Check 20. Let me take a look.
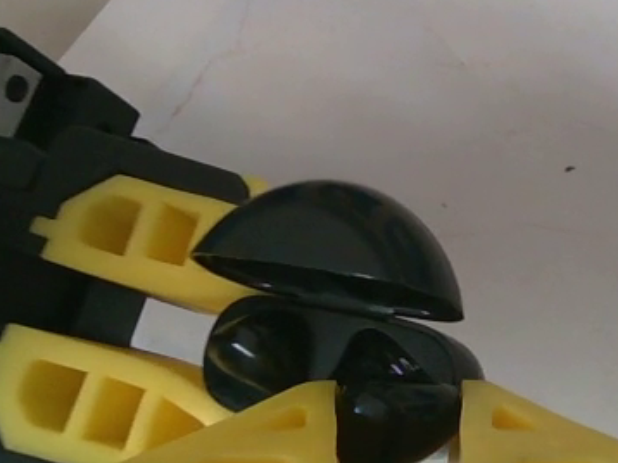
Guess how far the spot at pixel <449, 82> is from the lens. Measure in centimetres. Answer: 31.3 centimetres.
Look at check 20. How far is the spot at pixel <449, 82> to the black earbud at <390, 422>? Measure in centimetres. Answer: 25.7 centimetres.
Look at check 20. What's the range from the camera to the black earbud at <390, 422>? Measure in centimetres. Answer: 8.1 centimetres.
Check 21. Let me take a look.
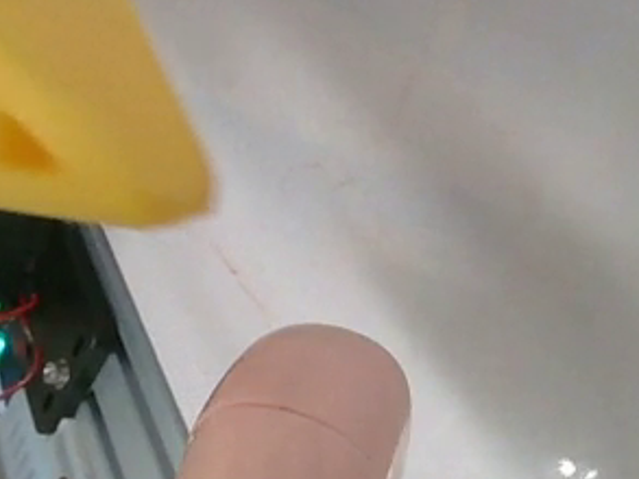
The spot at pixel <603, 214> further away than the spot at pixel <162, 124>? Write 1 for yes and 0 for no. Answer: 1
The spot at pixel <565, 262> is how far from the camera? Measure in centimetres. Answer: 20.4 centimetres.
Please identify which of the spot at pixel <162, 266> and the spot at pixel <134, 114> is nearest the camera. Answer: The spot at pixel <134, 114>.
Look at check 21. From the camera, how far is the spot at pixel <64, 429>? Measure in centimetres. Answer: 37.9 centimetres.
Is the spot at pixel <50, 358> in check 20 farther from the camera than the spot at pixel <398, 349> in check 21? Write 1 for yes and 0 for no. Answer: 0
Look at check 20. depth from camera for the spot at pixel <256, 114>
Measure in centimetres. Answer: 39.1 centimetres.
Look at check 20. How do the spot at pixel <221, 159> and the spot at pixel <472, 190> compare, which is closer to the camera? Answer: The spot at pixel <472, 190>.
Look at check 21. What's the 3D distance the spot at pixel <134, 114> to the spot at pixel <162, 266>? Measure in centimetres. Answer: 26.9 centimetres.
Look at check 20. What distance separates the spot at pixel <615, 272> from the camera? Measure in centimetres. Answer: 22.9 centimetres.
